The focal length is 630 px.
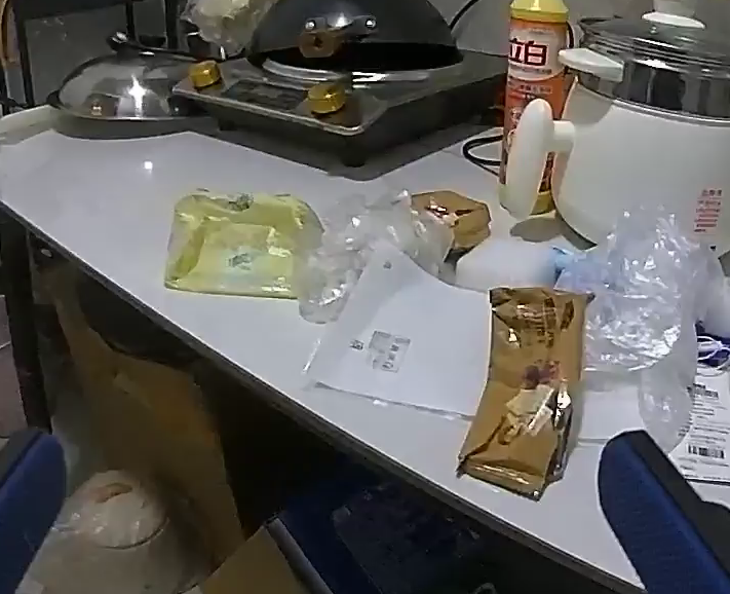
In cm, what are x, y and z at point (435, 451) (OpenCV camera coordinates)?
(3.8, 8.3, 33.0)

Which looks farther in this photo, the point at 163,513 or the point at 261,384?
the point at 163,513

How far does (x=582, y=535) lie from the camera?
0.277 m

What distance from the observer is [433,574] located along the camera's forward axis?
644 mm

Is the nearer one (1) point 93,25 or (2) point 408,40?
(2) point 408,40

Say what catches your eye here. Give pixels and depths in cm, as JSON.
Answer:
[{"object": "white paper sheet", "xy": [402, 343], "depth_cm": 39.2}, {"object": "receipt", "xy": [711, 434], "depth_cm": 32.9}, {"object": "yellow packet", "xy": [240, 244], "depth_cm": 47.3}, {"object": "brown wrapper", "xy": [526, 387], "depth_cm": 34.1}]

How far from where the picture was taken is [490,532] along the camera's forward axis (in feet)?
0.987

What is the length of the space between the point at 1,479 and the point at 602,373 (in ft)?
1.188

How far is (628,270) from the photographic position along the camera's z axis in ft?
1.212

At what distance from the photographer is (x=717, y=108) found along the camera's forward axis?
0.412 meters

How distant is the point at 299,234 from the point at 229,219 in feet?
0.206

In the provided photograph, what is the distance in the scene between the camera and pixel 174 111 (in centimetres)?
82.9

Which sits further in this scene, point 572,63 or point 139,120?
point 139,120

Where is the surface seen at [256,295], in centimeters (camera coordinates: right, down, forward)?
(-8.0, -0.1, 46.2)

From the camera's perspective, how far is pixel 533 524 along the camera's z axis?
0.933ft

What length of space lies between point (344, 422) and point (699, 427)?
213 mm

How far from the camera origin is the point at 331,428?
0.350 m

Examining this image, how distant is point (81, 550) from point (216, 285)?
63.5 cm
